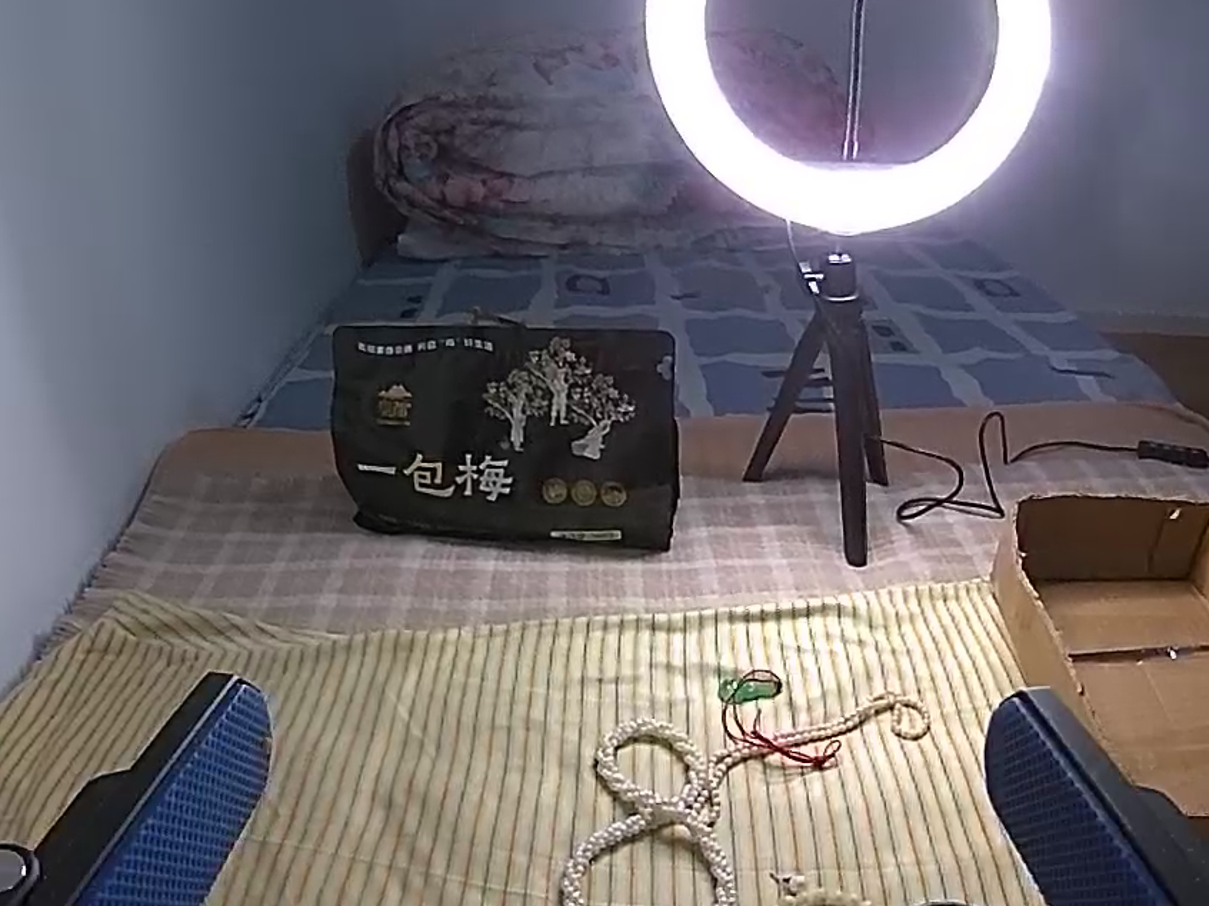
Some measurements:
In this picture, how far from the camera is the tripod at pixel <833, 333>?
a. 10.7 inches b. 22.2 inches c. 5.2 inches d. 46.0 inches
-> b
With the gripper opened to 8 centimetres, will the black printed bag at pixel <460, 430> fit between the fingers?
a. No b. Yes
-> a
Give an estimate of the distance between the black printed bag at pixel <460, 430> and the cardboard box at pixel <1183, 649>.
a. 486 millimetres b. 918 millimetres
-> a
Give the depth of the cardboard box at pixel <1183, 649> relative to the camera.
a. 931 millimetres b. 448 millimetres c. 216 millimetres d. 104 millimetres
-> b
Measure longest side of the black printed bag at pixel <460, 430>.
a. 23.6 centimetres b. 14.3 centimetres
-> a
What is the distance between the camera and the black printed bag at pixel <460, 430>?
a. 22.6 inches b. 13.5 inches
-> a
